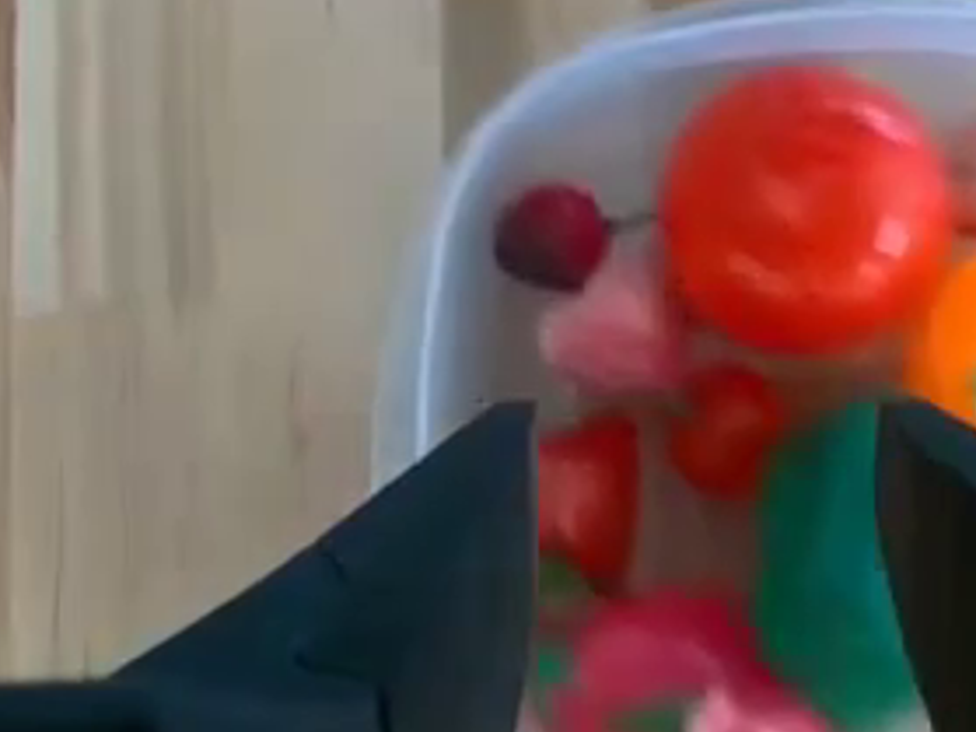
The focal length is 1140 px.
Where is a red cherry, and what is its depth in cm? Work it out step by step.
Location: (550, 232)
Edge pixels: (497, 222), (606, 249)
Apparent size = √((606 - 497)² + (249 - 222)²) = 112 px
Actual size ≈ 2.2 cm
Distance from the camera = focal length · actual size / apparent size = 1140 · 2.2 / 112 = 22.4 cm
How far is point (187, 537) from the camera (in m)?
0.219
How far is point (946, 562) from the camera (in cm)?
8.9
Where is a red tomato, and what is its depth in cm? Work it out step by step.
Location: (809, 194)
Edge pixels: (662, 210), (949, 210)
Apparent size = 949 - 662 = 287 px
Actual size ≈ 5.0 cm
Distance from the camera = focal length · actual size / apparent size = 1140 · 5.0 / 287 = 19.9 cm
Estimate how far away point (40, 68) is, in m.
0.223
